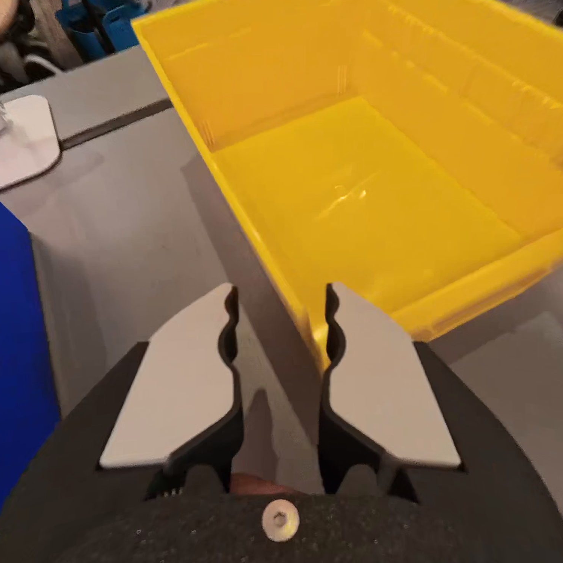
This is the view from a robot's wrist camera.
The estimated depth of the surface at (124, 562) from the camera is 0.041m.
Seen from the camera, the surface at (308, 271) lies at a depth of 0.237m.
Of the pair the surface at (108, 288) and the surface at (444, 411), the one farther out is the surface at (108, 288).
The Euclidean distance from the surface at (108, 288) to the surface at (148, 378) measures 0.204m.
The estimated depth of the surface at (148, 378) from the camera is 0.078m.
Of the surface at (284, 403) and the surface at (356, 263), the one farther from the camera is the surface at (356, 263).
Measured in 3D, the distance from the surface at (124, 562) to the surface at (356, 263) is 0.219m.
